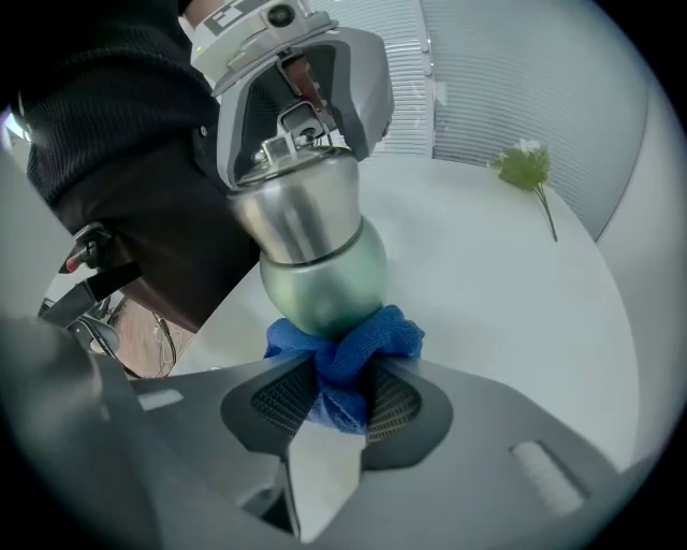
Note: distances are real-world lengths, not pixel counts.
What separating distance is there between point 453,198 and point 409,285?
228mm

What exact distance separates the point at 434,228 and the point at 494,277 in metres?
0.111

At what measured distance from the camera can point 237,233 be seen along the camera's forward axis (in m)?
0.247

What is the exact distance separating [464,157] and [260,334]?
3.096 feet

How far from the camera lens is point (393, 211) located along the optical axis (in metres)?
0.273

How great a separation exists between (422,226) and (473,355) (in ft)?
0.616

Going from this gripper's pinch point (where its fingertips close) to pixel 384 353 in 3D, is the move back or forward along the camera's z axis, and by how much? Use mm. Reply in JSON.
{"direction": "back", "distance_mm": 22}

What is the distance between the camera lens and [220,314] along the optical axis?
198 millimetres

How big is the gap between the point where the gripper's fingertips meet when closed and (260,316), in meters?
0.121

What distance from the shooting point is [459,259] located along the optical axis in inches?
7.08

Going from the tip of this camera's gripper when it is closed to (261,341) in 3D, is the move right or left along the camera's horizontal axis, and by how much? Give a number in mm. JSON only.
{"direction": "left", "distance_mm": 85}

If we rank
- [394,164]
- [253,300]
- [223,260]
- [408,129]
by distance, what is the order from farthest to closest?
[408,129], [394,164], [223,260], [253,300]

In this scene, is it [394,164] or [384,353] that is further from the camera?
[394,164]

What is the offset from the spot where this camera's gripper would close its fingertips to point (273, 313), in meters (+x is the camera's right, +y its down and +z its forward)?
(-0.077, -0.002, 0.075)

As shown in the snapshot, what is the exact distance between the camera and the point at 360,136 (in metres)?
0.065

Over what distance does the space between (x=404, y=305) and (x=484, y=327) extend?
86 mm

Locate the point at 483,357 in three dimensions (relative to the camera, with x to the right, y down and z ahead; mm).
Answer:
(128, 79, 111)

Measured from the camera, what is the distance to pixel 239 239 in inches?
9.97

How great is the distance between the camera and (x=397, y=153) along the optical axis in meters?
0.699

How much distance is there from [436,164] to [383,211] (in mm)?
307

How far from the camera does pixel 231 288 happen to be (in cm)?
25.9

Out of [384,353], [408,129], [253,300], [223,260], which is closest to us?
[384,353]

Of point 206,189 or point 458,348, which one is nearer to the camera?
point 458,348

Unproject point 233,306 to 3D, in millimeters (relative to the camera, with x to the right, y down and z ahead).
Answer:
(-155, 51, 200)

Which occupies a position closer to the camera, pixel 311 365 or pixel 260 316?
pixel 311 365

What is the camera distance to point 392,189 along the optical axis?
32.5 cm

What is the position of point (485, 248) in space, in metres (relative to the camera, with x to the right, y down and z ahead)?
(0.193, -0.030, 0.179)
